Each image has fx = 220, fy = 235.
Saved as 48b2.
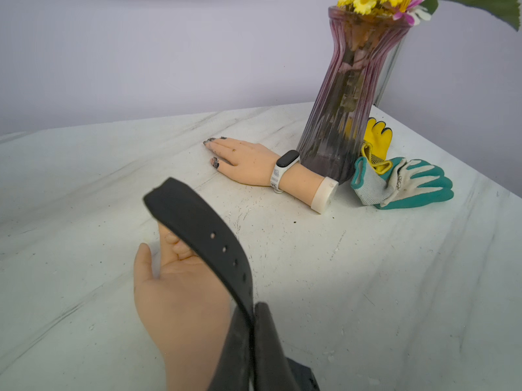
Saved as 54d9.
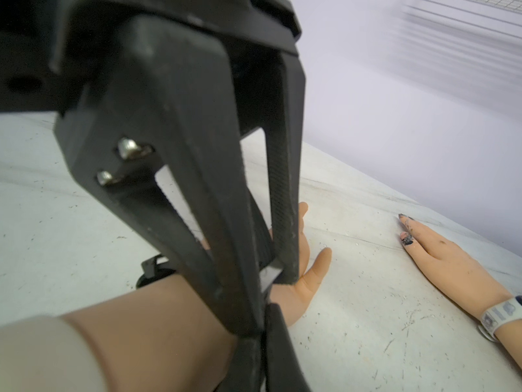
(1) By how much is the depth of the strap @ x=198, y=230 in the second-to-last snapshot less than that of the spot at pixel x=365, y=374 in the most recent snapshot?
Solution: 4 inches
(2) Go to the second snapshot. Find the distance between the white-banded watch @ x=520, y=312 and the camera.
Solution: about 8 inches
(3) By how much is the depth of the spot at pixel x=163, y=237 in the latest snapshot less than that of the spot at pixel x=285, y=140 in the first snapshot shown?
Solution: 16 inches
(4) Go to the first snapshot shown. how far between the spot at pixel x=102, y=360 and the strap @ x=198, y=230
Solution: about 8 inches
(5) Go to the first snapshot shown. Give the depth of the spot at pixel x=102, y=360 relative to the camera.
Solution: about 7 inches
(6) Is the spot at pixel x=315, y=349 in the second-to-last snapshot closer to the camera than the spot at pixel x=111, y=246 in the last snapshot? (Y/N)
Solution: N
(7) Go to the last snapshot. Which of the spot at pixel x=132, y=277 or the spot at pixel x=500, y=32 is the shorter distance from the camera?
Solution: the spot at pixel x=132, y=277
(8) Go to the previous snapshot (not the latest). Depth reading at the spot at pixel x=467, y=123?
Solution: about 20 inches
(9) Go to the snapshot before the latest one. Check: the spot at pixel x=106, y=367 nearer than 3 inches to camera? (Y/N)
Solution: N
